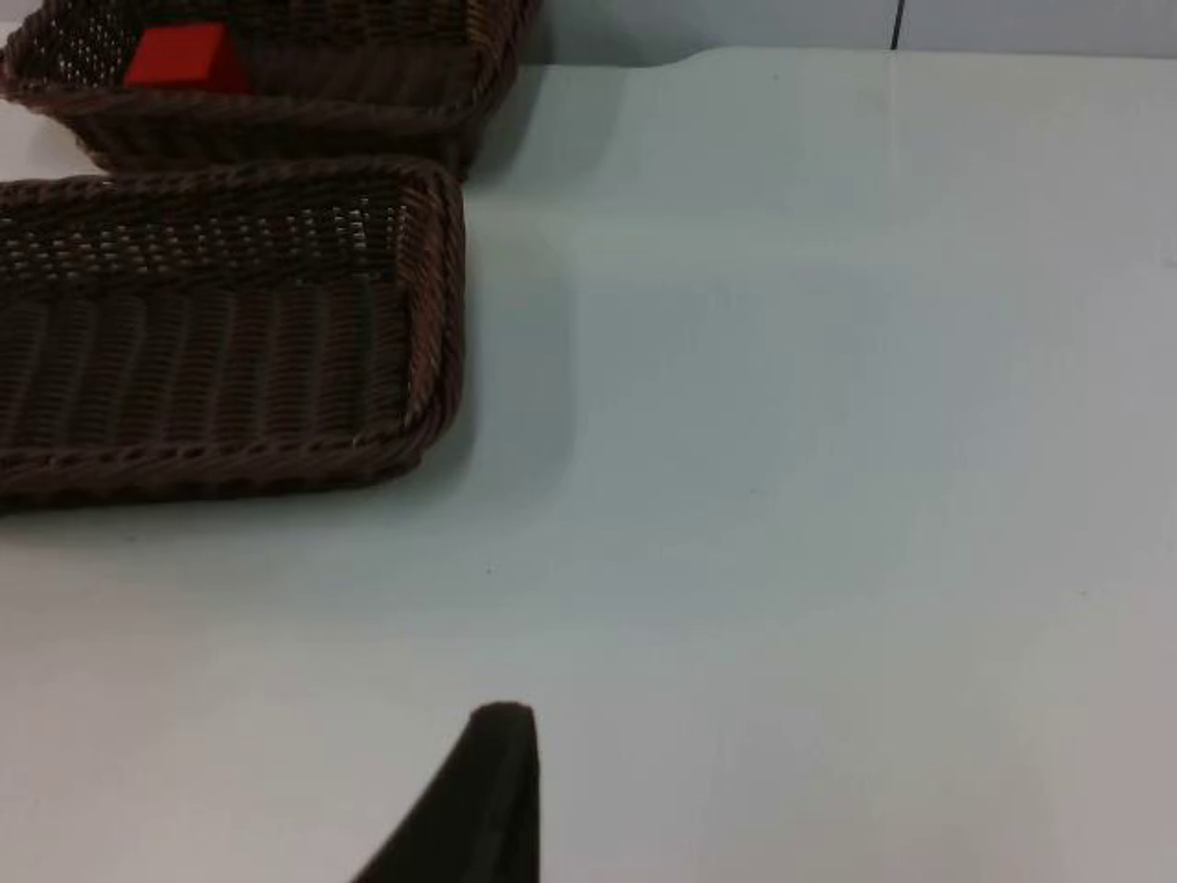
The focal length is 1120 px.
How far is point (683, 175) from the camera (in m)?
0.65
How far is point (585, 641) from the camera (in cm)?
44.4
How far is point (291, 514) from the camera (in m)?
0.49
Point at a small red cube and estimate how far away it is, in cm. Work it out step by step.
Location: (186, 56)
Endpoints: (133, 58), (238, 58)
Span in the image = 238 - 133 = 105 px
Actual span ≈ 5.7 cm
Depth = focal length · actual span / span in the image = 1120 · 5.7 / 105 = 60.8 cm
